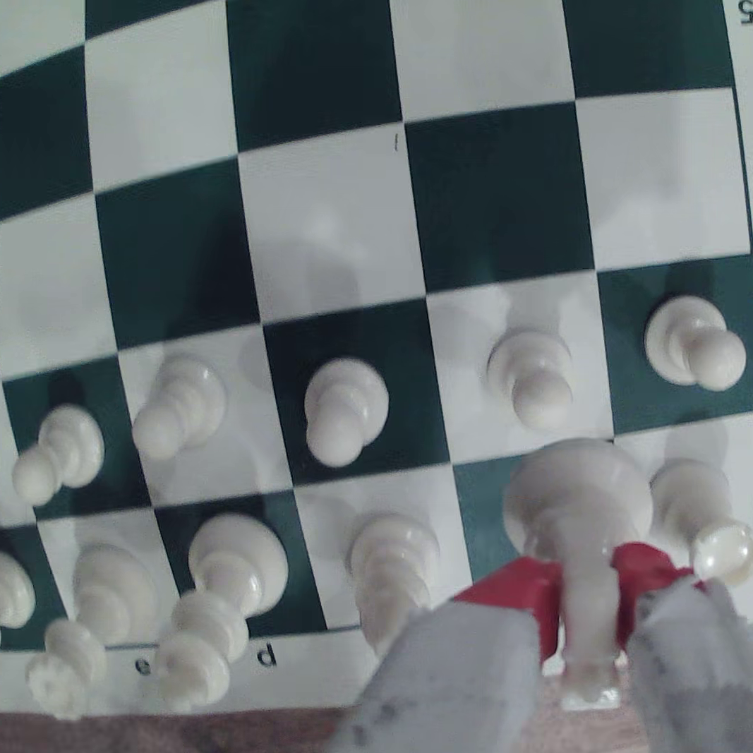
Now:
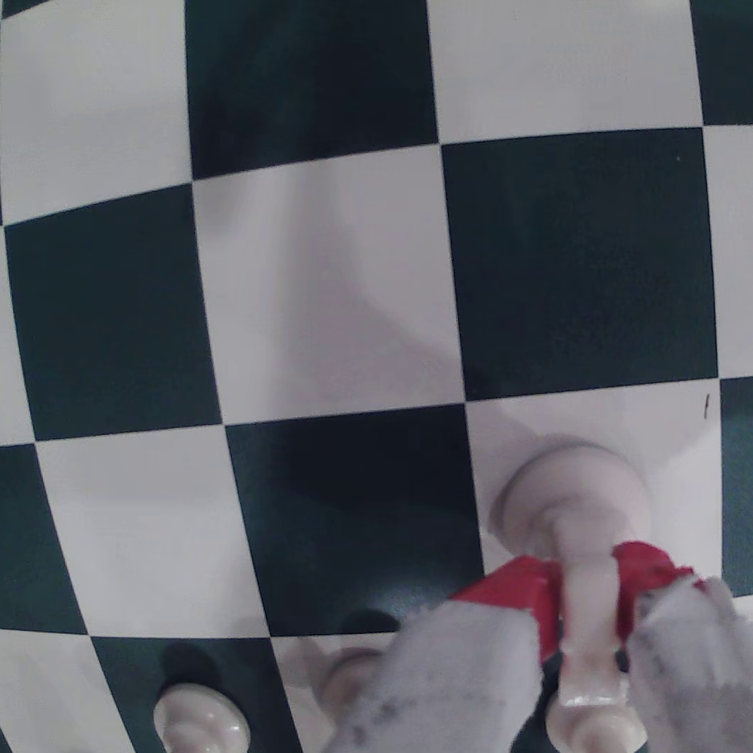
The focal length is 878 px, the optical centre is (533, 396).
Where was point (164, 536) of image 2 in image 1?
[55, 282]
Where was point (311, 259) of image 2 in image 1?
[152, 80]
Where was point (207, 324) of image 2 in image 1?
[90, 130]
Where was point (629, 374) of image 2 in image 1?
[346, 128]
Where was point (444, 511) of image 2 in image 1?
[230, 235]
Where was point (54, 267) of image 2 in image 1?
[1, 112]
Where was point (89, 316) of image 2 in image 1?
[19, 138]
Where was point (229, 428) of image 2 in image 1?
[98, 196]
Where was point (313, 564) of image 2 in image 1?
[147, 286]
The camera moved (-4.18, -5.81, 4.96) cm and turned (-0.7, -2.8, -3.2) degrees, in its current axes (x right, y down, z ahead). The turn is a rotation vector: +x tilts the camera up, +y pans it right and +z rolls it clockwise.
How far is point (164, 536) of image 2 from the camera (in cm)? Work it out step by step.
Same point in image 1: (55, 282)
Lens distortion: too large to triangulate
Depth by eye: about 13.0 cm
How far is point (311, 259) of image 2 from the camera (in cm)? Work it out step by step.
Same point in image 1: (152, 80)
Lens distortion: too large to triangulate
Depth by eye: about 12.0 cm
